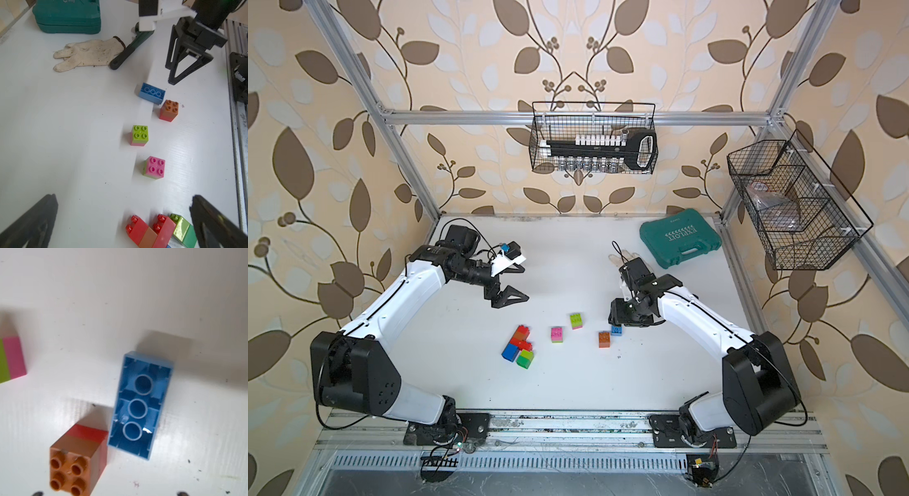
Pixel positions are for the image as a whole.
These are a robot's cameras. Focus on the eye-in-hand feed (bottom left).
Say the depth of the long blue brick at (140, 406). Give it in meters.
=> I'd estimate 0.141 m.
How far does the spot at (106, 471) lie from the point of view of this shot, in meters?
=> Estimated at 0.184 m.
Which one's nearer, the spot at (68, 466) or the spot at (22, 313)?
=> Going with the spot at (68, 466).
